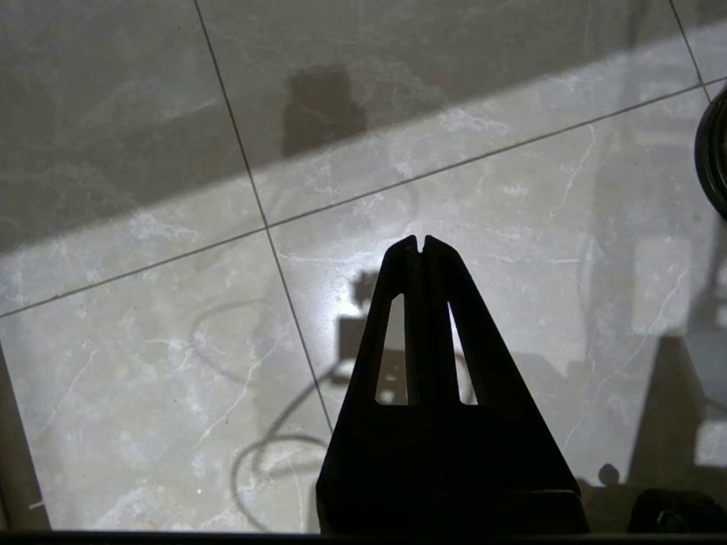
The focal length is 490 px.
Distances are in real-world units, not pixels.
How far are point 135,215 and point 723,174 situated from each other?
2.507 ft

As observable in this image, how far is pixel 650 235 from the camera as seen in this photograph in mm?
633

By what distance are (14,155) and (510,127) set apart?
2.187 ft

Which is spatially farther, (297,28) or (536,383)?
(297,28)

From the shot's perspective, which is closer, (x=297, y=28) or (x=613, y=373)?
(x=613, y=373)

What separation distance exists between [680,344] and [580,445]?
0.600 feet

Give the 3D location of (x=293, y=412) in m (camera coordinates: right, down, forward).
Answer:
(-0.089, 0.178, 0.629)

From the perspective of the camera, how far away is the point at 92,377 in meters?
0.647

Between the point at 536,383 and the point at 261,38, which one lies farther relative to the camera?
the point at 261,38

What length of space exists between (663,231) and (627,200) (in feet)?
0.202

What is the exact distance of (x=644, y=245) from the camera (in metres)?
0.632

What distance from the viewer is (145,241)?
65.8 centimetres

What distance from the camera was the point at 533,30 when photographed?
26.21 inches

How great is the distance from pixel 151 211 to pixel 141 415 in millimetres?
266

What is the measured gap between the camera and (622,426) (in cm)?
61.2

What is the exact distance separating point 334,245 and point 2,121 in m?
0.483

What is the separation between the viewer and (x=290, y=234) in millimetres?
652

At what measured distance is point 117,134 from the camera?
2.211ft

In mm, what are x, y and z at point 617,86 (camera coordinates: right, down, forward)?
(340, -249, 653)

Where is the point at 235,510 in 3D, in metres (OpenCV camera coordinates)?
(-0.161, 0.300, 0.621)

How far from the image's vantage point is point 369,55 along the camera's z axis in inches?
26.46
